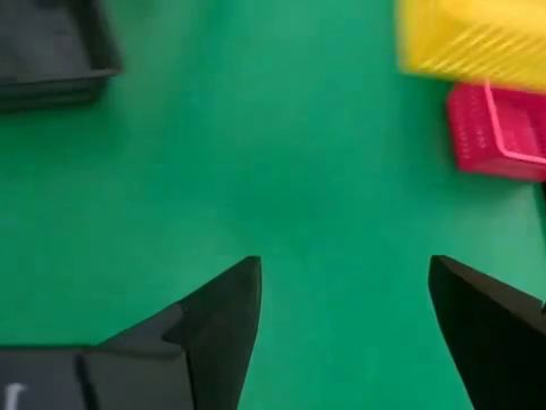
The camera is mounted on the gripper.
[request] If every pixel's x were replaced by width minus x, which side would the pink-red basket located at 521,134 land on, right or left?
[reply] Left.
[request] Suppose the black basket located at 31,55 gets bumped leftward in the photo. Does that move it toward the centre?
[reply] No.
